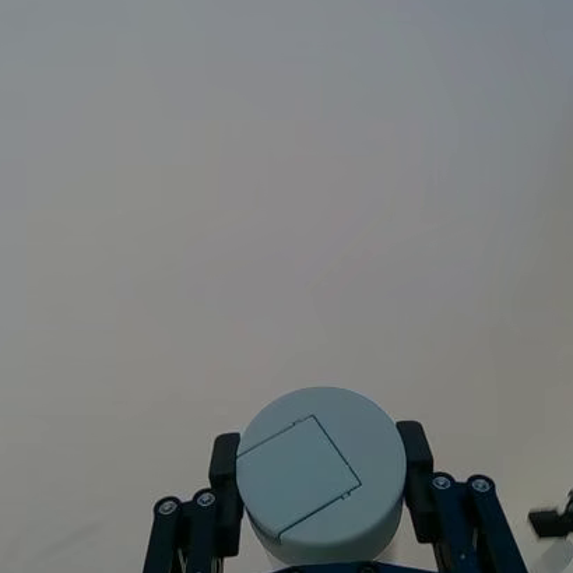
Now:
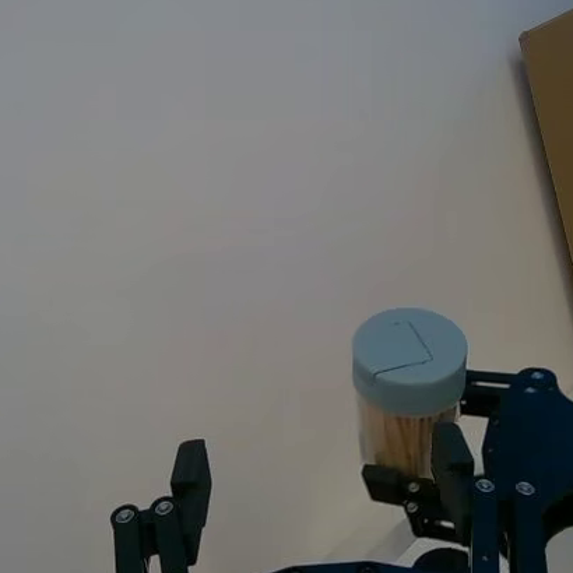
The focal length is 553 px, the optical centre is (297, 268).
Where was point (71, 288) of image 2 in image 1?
[242, 348]
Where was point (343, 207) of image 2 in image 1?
[464, 245]
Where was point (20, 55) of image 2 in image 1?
[186, 159]
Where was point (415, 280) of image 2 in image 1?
[541, 305]
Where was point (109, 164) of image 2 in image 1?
[262, 238]
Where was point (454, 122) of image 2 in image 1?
[565, 146]
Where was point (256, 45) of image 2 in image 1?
[372, 111]
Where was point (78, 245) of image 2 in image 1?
[244, 310]
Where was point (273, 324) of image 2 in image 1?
[411, 362]
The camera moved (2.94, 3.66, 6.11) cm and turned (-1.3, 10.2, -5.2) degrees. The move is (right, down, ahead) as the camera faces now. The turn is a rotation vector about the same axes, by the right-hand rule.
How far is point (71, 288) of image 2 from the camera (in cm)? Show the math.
In image 1: (242, 348)
Lens distortion: small
Corrected for the turn = (242, 348) rotated by (1.3, -10.2, 5.2) degrees = (133, 328)
Disparity in x = 133 − 71 = 62 px
Pixels from centre = 133 − 297 = -164 px
Depth = (focal length × move right − pixels from centre × move ahead) ÷ disparity = (553 × 2.94 − (-164) × 6.11) ÷ 62 = (1625.82 − (-1002.04)) ÷ 62 = 2627.86 ÷ 62 = 42.4 cm
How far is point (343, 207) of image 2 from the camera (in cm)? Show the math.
In image 1: (464, 245)
Lens distortion: small
Corrected for the turn = (464, 245) rotated by (1.3, -10.2, 5.2) degrees = (363, 244)
Disparity in y = 244 − 207 = 37 px
Pixels from centre = 244 − 268 = -24 px
Depth = (focal length × move down − pixels from centre × move ahead) ÷ disparity = (553 × 3.66 − (-24) × 6.11) ÷ 37 = (2023.98 − (-146.64)) ÷ 37 = 2170.62 ÷ 37 = 58.7 cm
